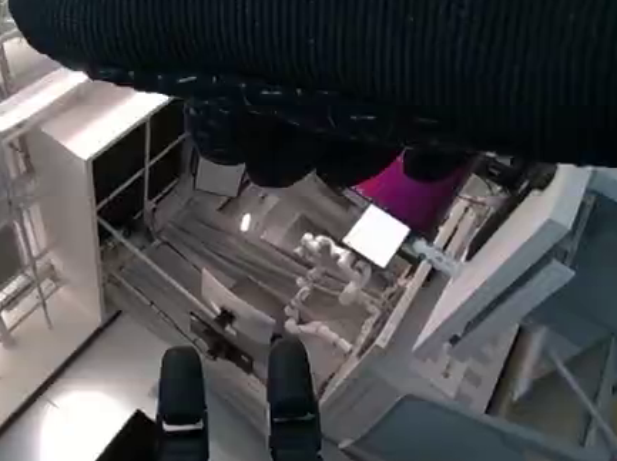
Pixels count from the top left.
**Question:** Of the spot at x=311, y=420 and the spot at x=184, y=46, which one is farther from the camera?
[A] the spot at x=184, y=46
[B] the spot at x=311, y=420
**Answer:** [B] the spot at x=311, y=420

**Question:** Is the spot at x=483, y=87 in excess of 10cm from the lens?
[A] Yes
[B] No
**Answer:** [B] No

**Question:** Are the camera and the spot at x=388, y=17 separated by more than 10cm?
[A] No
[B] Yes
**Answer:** [A] No

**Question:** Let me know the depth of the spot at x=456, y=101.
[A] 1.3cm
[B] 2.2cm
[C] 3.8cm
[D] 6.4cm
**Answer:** [D] 6.4cm

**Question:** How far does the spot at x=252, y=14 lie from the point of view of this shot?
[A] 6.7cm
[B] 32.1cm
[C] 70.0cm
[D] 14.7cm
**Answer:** [A] 6.7cm

